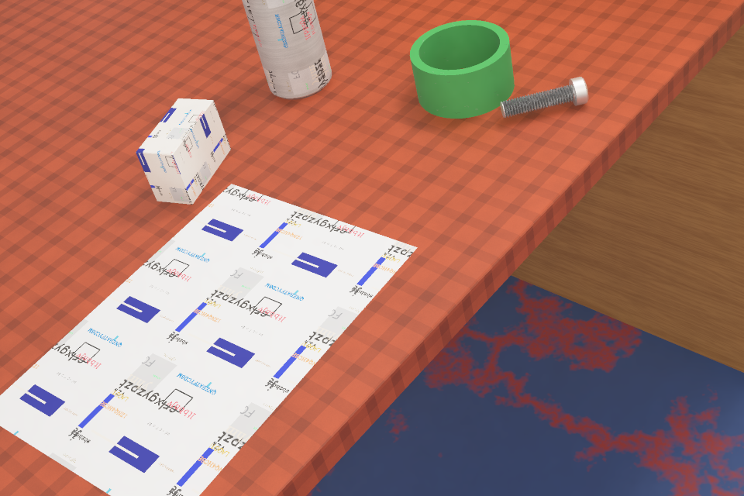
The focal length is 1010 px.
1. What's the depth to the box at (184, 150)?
~895 mm
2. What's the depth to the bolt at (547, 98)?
~905 mm
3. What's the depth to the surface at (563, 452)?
~1482 mm
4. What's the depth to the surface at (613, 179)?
~1449 mm
